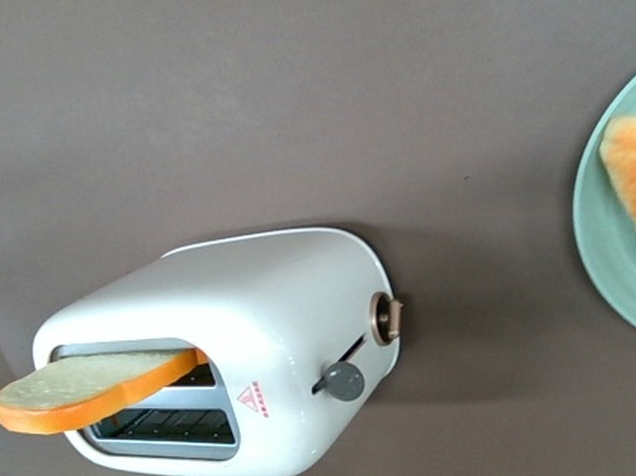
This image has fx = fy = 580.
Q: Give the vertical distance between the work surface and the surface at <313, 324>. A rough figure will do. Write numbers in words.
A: Twelve centimetres
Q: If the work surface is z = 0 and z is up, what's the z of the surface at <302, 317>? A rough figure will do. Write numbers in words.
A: Thirteen centimetres
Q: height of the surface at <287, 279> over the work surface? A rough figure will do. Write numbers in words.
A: Eleven centimetres
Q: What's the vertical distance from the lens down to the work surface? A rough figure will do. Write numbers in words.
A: Forty centimetres
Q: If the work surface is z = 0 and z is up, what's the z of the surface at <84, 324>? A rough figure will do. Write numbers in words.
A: Sixteen centimetres
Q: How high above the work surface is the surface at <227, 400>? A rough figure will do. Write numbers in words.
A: Sixteen centimetres
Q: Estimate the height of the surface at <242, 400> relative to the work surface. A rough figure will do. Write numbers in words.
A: Sixteen centimetres
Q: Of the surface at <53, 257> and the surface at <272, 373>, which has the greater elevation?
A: The surface at <272, 373>
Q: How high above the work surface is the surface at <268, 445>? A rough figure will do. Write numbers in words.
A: Sixteen centimetres
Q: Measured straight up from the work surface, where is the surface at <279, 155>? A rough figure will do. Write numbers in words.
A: Zero centimetres
